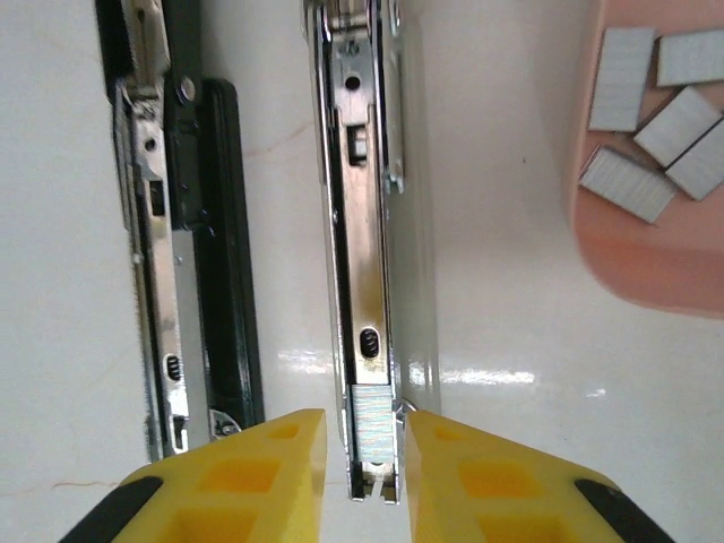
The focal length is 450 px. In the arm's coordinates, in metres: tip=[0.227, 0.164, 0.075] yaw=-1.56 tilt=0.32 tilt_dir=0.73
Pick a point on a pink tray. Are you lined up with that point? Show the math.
Pink tray: at (668, 265)
Spot straight below the gripper: (392, 360)
Error right in the picture ≈ 0.076 m
Error up in the picture ≈ 0.027 m
Picture right, in the arm's axes = (cos(yaw), sin(yaw)) = (cos(-1.56), sin(-1.56)) = (0.011, -1.000)
Picture up, in the arm's axes = (-sin(yaw), cos(yaw)) = (1.000, 0.011)
Move = error right · picture right + error up · picture up = 0.076 · (0.011, -1.000) + 0.027 · (1.000, 0.011) = (0.028, -0.076) m
Goal = tip + move = (0.227, 0.164) + (0.028, -0.076) = (0.255, 0.088) m
Length of the move = √(0.028² + (-0.076)²) = 0.081 m
Lined up (within 0.02 m)? 0.081 ≥ 0.02, so no
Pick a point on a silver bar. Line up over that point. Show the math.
Silver bar: at (690, 57)
Spot straight below the gripper: (392, 360)
Error right in the picture ≈ 0.073 m
Error up in the picture ≈ 0.082 m
Picture right, in the arm's axes = (cos(yaw), sin(yaw)) = (cos(-1.56), sin(-1.56)) = (0.011, -1.000)
Picture up, in the arm's axes = (-sin(yaw), cos(yaw)) = (1.000, 0.011)
Move = error right · picture right + error up · picture up = 0.073 · (0.011, -1.000) + 0.082 · (1.000, 0.011) = (0.083, -0.072) m
Goal = tip + move = (0.227, 0.164) + (0.083, -0.072) = (0.310, 0.092) m
Length of the move = √(0.083² + (-0.072)²) = 0.110 m
Lined up already (within 0.02 m)? 0.110 ≥ 0.02, so no
